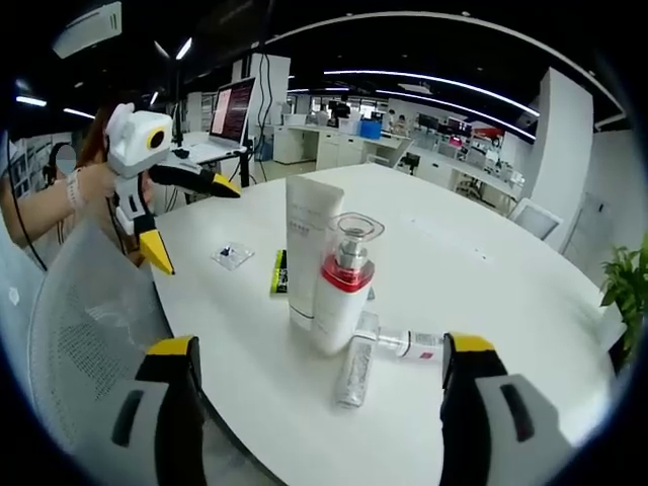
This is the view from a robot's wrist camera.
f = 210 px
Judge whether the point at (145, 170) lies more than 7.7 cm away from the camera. yes
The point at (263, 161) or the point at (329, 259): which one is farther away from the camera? the point at (263, 161)
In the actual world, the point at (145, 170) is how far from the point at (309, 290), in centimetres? 24.6 cm
